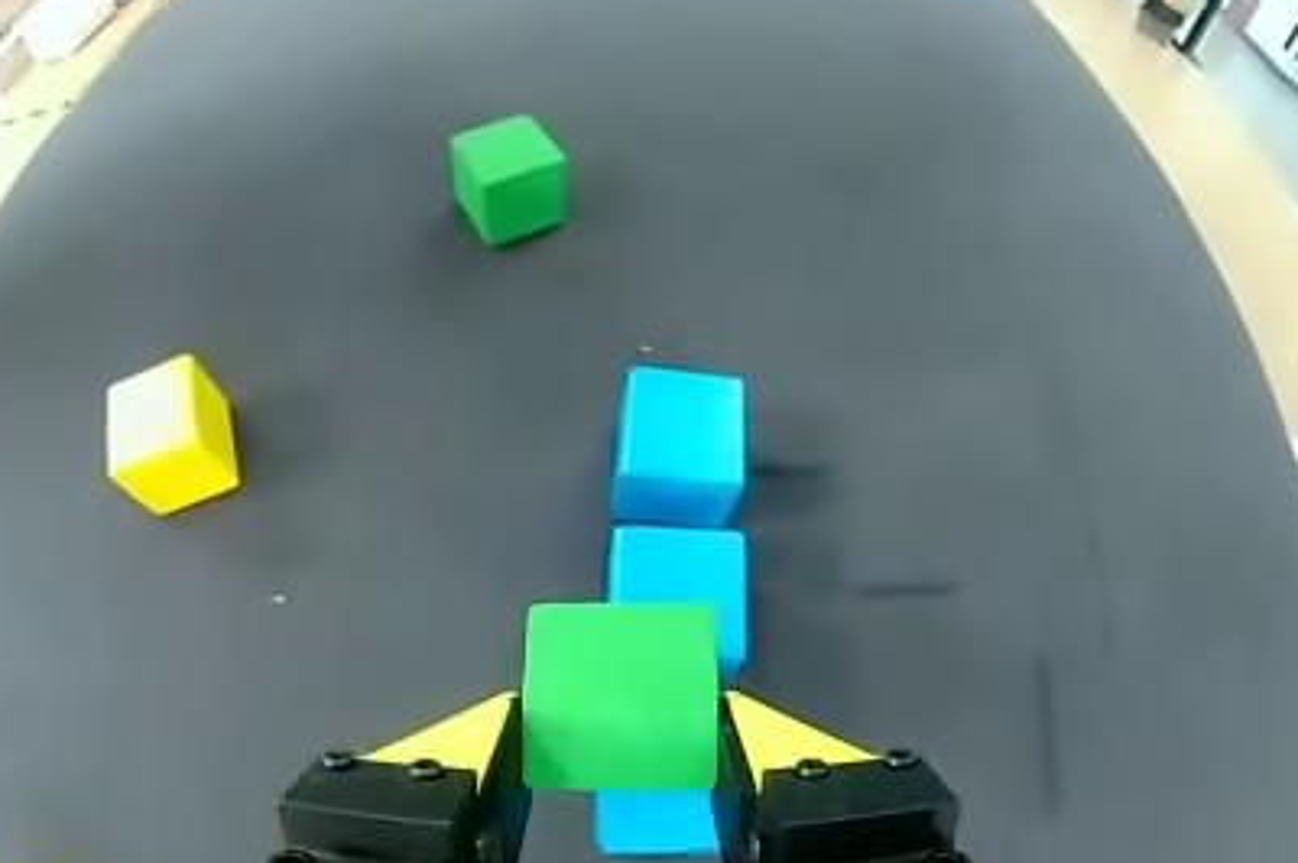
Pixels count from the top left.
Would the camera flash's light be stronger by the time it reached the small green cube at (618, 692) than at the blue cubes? Yes
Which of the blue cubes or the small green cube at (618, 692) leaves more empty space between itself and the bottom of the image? The blue cubes
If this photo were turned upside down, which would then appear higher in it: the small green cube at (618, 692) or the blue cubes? The small green cube
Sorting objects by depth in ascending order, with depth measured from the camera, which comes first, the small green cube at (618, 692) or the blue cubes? The small green cube
